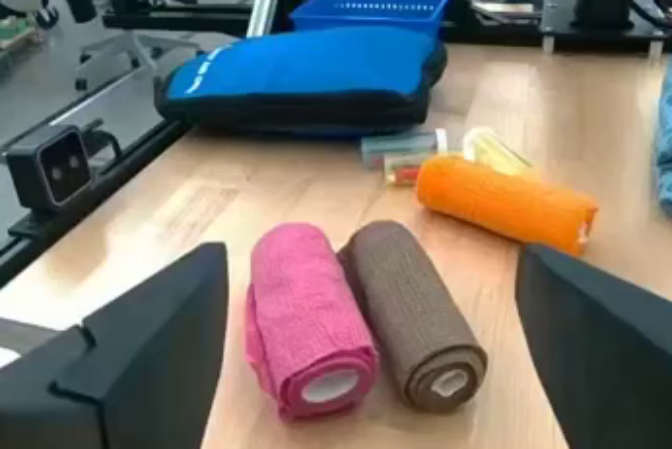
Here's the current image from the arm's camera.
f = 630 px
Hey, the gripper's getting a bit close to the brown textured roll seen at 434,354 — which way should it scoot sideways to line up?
right

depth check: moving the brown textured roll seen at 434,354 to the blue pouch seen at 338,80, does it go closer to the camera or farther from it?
farther

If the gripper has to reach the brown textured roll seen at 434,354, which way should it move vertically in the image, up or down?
down

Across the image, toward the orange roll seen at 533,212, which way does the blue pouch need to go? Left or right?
right

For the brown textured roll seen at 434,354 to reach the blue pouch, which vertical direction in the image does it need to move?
up

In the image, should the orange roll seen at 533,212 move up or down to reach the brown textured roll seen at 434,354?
down

